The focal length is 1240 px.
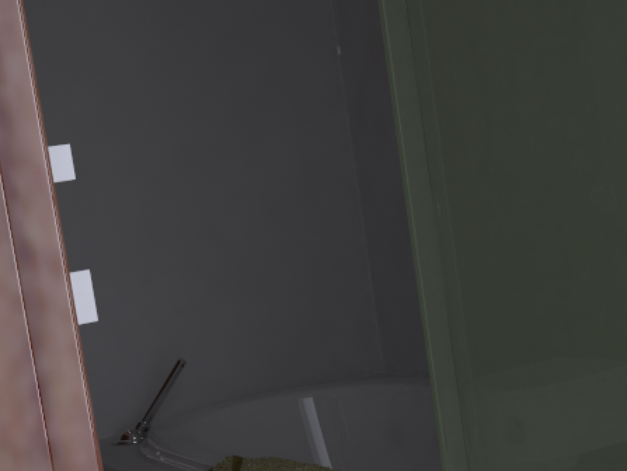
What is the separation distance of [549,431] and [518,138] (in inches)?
14.7

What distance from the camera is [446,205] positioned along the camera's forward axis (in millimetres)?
1724

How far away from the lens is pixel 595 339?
150 cm

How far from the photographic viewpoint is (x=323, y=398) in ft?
11.4

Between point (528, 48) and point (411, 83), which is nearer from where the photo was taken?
point (528, 48)

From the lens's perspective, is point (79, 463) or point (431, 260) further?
point (431, 260)

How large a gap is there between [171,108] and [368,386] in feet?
3.12

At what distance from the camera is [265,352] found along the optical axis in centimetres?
363

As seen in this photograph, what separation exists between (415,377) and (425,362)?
0.20 feet

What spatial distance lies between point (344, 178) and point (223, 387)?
732 mm

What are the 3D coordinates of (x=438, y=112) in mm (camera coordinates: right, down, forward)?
(166, -163, 1712)

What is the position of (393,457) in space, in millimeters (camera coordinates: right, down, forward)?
(219, 608, 3390)

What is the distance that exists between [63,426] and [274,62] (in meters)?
3.17

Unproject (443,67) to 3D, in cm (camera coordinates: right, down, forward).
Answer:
(17, -22, 169)

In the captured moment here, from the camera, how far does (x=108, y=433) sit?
3.38 metres

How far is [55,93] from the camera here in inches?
132

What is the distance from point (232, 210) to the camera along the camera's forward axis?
3.59 metres

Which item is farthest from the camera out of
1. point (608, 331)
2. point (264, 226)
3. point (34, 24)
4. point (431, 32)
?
point (264, 226)

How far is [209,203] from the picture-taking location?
356cm

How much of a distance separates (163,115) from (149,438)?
0.94 meters

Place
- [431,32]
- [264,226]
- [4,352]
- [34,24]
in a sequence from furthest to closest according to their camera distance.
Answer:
[264,226] → [34,24] → [431,32] → [4,352]

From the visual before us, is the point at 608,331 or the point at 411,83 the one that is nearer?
the point at 608,331

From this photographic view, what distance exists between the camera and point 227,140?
359 centimetres
